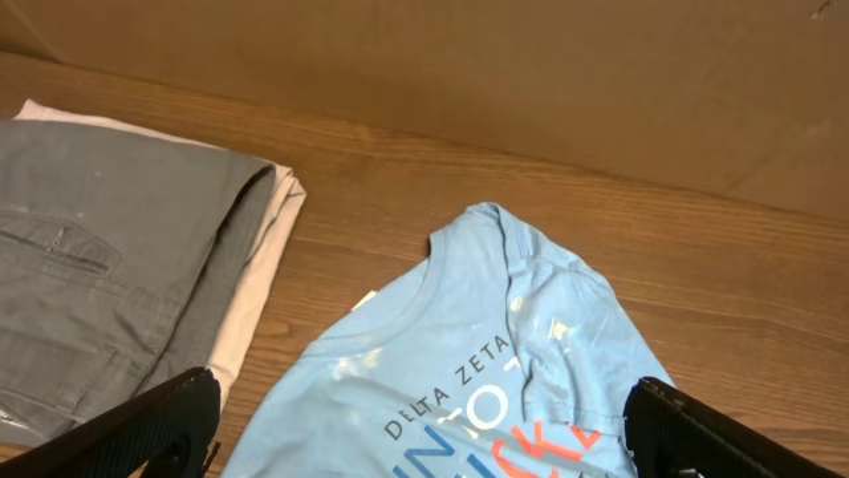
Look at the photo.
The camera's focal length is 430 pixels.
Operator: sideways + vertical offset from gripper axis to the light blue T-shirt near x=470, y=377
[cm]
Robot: 4.1 right; 21.8 down
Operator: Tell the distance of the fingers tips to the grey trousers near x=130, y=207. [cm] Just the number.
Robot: 36.9
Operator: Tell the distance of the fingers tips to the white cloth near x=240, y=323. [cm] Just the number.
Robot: 34.0
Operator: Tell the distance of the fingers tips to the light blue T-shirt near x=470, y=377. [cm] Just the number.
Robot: 32.2
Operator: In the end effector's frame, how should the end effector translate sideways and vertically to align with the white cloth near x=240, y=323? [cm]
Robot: 16.8 left; 16.6 down
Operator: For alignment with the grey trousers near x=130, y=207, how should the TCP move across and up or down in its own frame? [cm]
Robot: 25.0 left; 6.2 down
